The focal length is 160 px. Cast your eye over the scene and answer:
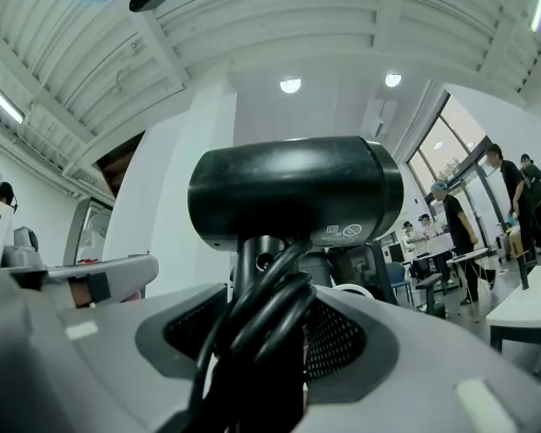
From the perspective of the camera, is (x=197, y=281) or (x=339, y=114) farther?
(x=339, y=114)

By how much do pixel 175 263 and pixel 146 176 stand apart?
1099 mm

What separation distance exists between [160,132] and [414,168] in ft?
25.089

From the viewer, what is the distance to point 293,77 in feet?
3.737

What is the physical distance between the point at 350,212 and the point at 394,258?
4414 millimetres

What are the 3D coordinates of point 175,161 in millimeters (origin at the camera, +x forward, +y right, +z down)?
(645, -437, -250)

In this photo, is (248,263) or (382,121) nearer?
(248,263)

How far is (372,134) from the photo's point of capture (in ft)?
14.690

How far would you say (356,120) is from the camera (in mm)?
4358

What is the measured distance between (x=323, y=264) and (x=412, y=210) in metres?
6.408

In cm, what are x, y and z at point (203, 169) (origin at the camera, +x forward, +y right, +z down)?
(10.4, -4.7, -3.2)

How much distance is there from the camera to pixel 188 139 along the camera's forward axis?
68.8cm

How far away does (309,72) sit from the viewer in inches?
43.03

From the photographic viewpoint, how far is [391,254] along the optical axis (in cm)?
333.2

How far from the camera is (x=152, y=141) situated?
1.275 m

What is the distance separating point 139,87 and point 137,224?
1.496m

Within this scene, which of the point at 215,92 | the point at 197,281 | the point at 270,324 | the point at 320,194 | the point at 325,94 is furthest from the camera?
the point at 325,94

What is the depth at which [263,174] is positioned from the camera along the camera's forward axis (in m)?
0.100

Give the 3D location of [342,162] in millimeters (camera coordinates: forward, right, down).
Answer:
(98, 48, -36)

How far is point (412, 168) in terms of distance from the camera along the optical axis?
16.242ft

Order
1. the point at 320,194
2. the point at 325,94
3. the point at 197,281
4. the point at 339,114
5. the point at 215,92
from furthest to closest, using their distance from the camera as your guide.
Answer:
the point at 339,114, the point at 325,94, the point at 215,92, the point at 197,281, the point at 320,194

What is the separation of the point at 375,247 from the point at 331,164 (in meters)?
0.812

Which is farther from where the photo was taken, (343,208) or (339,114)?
(339,114)
